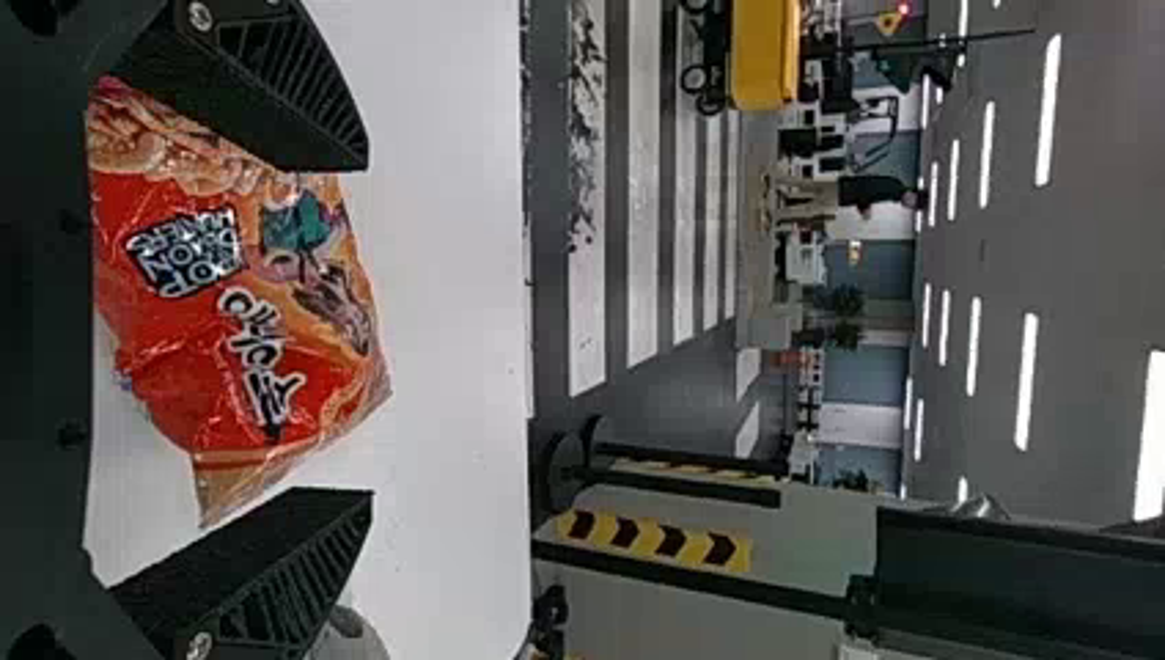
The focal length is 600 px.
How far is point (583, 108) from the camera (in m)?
2.567
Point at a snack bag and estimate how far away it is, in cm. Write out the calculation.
Position in the image: (237, 306)
Edges: (106, 316), (353, 240)
Span in the image = √((353 - 106)² + (316 - 240)²) = 258 px
True span ≈ 12.6 cm
Distance from the camera = focal length × true span / span in the image = 600 × 12.6 / 258 = 29.3 cm
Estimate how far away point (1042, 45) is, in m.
5.337
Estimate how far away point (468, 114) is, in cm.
53.4
